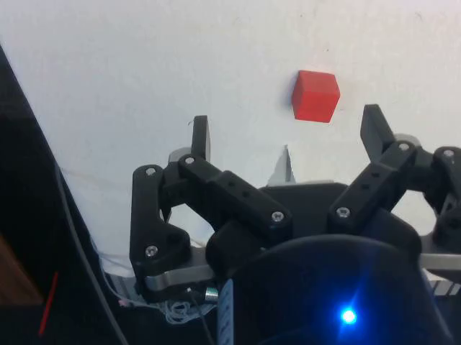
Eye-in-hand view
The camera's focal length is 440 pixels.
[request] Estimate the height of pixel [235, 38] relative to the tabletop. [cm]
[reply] 0.0 centimeters
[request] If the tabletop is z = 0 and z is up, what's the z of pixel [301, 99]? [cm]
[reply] 4.9 centimeters
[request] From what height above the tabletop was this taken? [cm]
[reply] 52.5 centimeters
